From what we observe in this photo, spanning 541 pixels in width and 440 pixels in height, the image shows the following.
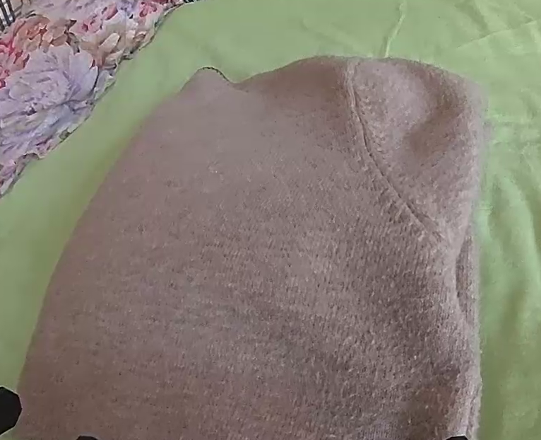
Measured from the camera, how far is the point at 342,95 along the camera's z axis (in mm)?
248

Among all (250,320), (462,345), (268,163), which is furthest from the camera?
(268,163)

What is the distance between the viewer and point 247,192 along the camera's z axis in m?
0.210

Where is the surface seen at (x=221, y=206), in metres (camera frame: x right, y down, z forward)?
(-0.023, -0.007, 0.208)

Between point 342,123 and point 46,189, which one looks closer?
point 342,123

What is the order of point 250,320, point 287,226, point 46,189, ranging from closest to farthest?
point 250,320
point 287,226
point 46,189

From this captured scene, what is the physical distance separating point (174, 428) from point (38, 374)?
0.333ft

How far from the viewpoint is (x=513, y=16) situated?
0.334 metres

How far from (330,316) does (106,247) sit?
0.127 m

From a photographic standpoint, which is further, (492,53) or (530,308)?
(492,53)

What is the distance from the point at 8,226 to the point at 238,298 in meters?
0.391

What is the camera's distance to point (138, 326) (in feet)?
0.604

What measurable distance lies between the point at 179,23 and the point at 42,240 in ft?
1.277

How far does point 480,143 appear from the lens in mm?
201

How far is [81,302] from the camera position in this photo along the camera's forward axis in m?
0.205

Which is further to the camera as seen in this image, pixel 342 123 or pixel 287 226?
pixel 342 123

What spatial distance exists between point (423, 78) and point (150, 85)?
0.378m

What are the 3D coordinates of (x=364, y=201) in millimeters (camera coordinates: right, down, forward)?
(40, -9, 185)

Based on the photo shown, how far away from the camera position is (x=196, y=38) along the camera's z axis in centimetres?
54.3

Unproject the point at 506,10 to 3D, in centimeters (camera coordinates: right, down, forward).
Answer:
(21.9, -21.5, 34.1)

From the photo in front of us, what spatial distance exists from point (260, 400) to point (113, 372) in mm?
73

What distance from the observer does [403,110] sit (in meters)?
0.233

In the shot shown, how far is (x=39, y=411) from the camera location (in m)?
0.188
